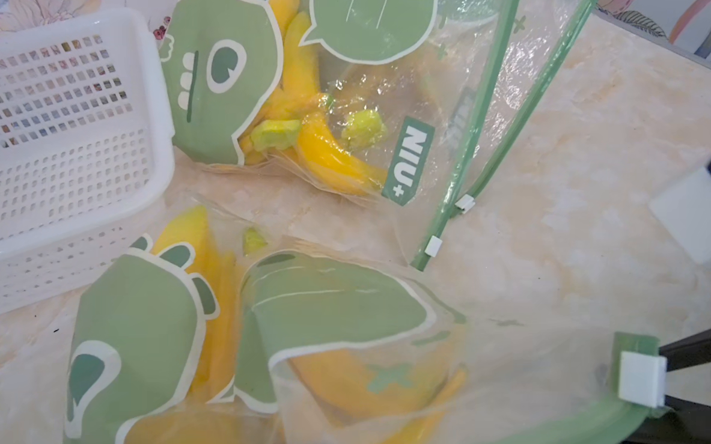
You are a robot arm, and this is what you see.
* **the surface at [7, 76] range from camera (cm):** 37.7
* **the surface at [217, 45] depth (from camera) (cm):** 33.3
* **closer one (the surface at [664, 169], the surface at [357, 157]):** surface at [357, 157]
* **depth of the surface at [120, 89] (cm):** 42.3
